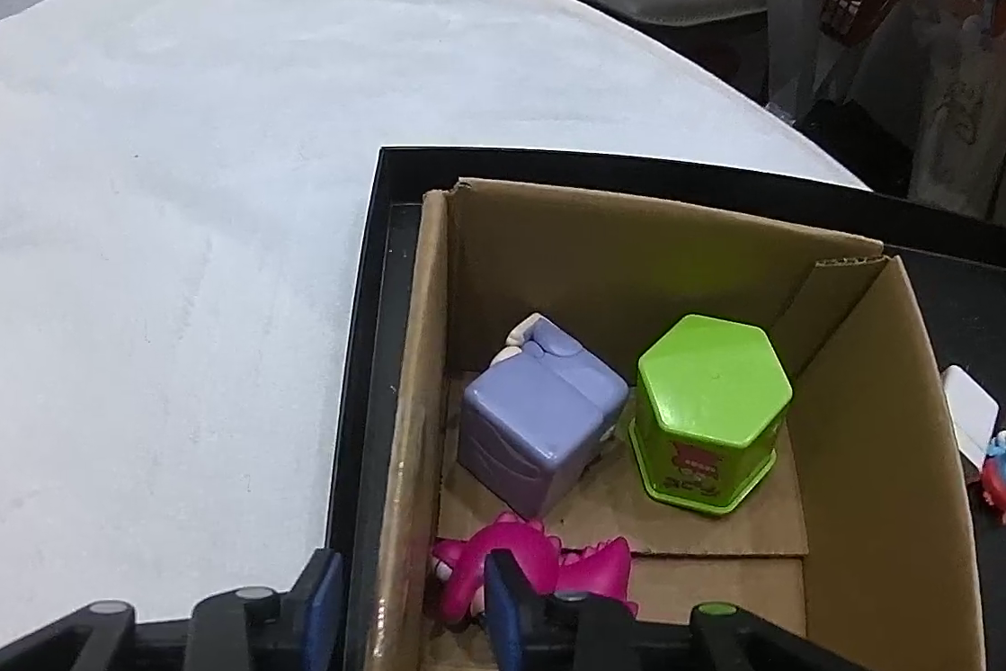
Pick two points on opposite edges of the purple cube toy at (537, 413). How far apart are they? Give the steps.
Real span ~ 5.4 cm
Edge pixels: (483, 482), (588, 351)
Span in the image = sqrt((588 - 483)**2 + (482 - 351)**2) = 168 px
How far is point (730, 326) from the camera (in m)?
0.190
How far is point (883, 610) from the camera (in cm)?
15.5
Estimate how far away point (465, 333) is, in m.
0.221
